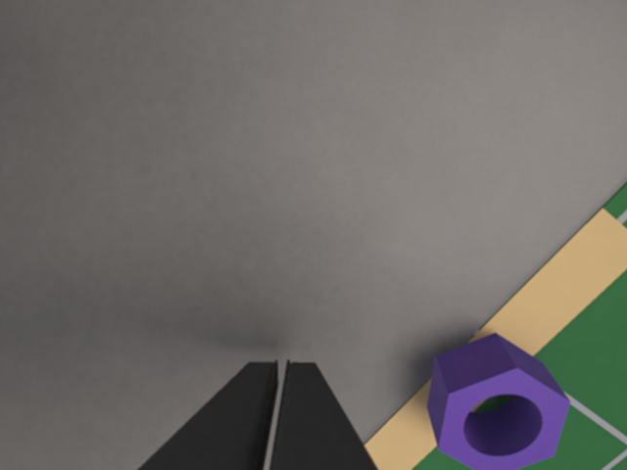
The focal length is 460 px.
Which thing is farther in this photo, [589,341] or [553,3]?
[589,341]

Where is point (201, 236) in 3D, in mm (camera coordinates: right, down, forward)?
(-24, 0, 99)

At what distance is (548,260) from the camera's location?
9.7 cm

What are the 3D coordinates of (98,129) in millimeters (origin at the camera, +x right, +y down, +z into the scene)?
(-42, -21, 92)

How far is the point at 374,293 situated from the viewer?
0.333ft

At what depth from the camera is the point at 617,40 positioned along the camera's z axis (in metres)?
0.082

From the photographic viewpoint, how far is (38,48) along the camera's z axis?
0.087 meters

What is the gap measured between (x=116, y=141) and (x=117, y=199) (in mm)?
12

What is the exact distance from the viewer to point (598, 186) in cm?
9.1

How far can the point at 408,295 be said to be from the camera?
101mm

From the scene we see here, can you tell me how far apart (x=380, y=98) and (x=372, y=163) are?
0.041 ft

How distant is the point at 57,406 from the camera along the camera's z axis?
0.116 metres

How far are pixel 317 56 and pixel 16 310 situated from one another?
88 millimetres

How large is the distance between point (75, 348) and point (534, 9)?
0.121m

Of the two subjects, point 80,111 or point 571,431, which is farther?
point 571,431

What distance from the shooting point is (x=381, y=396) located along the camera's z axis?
0.111 metres
